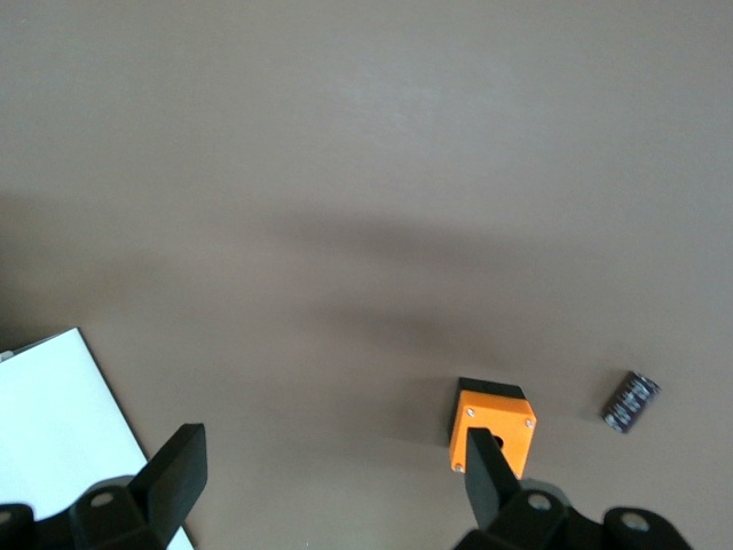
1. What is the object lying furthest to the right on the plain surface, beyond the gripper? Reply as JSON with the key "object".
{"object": "small dark cylinder with pale markings"}
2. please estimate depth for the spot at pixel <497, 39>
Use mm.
The spot at pixel <497, 39> sits about 411 millimetres away.
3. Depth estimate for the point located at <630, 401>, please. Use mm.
Its depth is about 464 millimetres.
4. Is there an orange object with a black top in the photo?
Yes, there is.
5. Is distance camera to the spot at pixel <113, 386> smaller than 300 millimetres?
no
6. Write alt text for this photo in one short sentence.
Black gripper fingers reach over a plain grey surface holding an orange block, a small dark cylinder and a white panel.
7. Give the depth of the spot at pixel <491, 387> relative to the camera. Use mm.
Roughly 488 millimetres.
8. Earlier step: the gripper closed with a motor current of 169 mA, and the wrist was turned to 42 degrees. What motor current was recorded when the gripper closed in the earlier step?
169 mA
